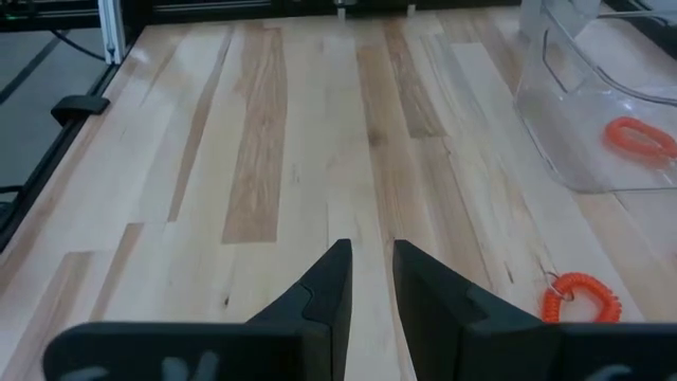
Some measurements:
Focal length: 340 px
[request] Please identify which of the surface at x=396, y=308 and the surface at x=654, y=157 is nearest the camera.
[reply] the surface at x=396, y=308
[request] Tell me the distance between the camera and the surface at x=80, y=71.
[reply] 463 mm
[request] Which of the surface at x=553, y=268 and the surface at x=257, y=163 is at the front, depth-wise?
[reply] the surface at x=553, y=268
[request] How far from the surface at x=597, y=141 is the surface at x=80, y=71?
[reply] 635 mm
